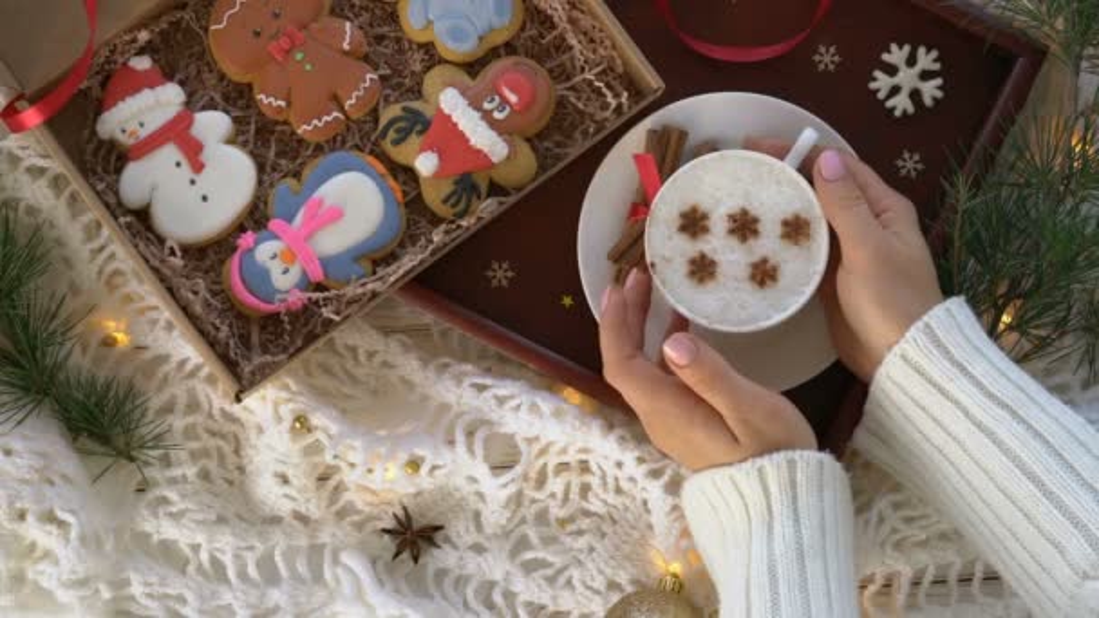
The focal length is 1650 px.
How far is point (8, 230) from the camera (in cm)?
90.1
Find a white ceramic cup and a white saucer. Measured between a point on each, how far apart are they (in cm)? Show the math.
White ceramic cup: at (731, 255), depth ≈ 85.8 cm
White saucer: at (617, 190), depth ≈ 89.8 cm
Gap across the image ≈ 6.8 cm
Depth gap = 89.8 - 85.8 = 4.0 cm
Distance = √(gap across the image² + depth gap²) = √(6.8² + 4.0²) = 7.9 cm
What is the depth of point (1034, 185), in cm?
85.2
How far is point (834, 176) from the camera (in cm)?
83.4
